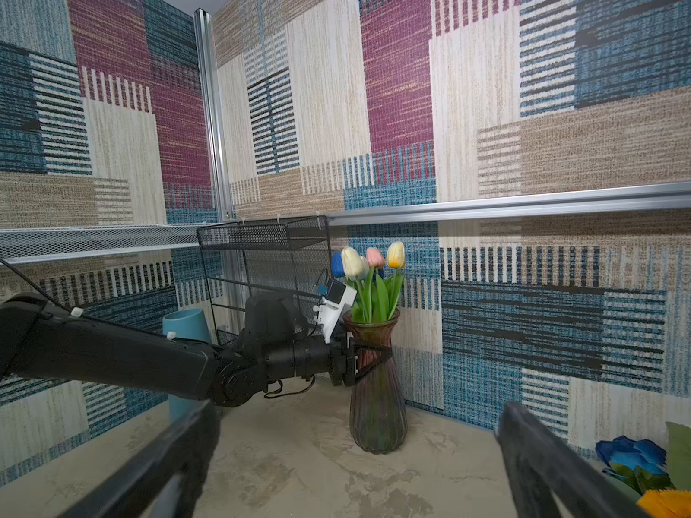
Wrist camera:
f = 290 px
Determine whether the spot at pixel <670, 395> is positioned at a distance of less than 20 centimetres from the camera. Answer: No.
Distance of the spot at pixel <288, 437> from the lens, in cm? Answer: ~55.4 centimetres.
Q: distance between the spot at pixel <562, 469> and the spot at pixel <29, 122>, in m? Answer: ~0.877 metres.
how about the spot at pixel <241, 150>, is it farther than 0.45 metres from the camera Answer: Yes.
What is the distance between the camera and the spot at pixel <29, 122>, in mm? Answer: ~578 millimetres.
